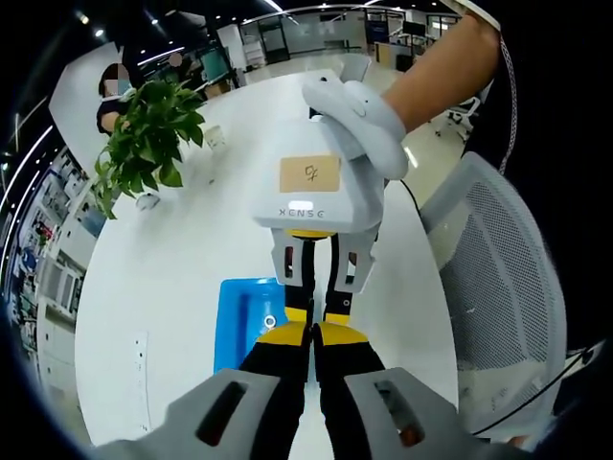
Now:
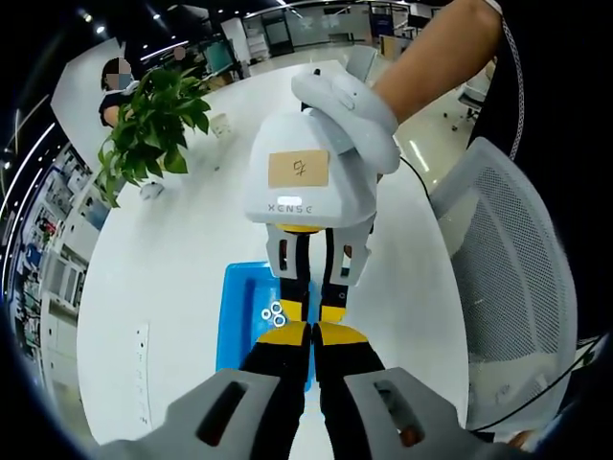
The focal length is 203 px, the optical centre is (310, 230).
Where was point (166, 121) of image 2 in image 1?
[161, 134]
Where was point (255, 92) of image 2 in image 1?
[251, 101]
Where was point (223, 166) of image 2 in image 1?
[218, 179]
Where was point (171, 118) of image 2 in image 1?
[167, 131]
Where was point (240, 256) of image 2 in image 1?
[235, 271]
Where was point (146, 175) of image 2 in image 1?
[141, 188]
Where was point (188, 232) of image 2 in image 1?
[184, 245]
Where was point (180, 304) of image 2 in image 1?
[177, 315]
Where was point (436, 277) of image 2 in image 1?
[425, 290]
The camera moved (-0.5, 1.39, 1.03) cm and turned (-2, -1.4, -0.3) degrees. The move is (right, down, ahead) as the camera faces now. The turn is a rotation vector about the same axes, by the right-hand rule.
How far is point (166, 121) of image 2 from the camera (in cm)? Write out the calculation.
In image 1: (161, 134)
Lens distortion: too large to triangulate
Depth by eye ≈ 31.9 cm
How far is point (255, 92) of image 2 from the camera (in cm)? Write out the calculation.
In image 1: (251, 101)
Lens distortion: too large to triangulate
Depth by eye ≈ 85.1 cm
